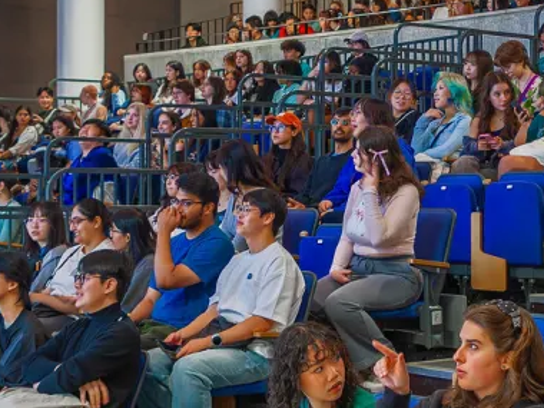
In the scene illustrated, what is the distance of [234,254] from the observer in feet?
18.5

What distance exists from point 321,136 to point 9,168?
13.1ft

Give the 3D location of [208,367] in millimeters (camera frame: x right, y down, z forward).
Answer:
(-241, 626, 4765)

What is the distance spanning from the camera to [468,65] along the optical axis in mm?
8025

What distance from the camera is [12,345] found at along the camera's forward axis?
540 cm

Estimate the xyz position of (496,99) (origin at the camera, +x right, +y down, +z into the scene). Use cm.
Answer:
(130, -61, 700)

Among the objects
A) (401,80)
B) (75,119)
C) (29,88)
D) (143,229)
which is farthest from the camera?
(29,88)

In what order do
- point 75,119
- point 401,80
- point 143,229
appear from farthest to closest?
point 75,119
point 401,80
point 143,229

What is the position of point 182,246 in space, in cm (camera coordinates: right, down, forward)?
(-40, 19, 555)

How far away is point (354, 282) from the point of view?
202 inches

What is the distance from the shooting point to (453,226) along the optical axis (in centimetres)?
546

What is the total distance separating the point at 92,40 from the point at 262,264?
12334 millimetres

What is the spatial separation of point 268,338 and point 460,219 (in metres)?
1.41

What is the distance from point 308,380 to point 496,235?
2.27 m

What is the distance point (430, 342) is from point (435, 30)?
8.63 meters

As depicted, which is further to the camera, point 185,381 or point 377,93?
point 377,93

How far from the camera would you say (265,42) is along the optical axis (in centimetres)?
1600

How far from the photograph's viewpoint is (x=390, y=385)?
338cm

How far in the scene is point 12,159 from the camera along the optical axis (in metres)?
12.5

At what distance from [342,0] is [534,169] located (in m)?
17.0

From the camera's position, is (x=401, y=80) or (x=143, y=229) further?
(x=401, y=80)

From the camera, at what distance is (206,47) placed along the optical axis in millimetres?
17208

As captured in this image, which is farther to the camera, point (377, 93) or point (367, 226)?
point (377, 93)
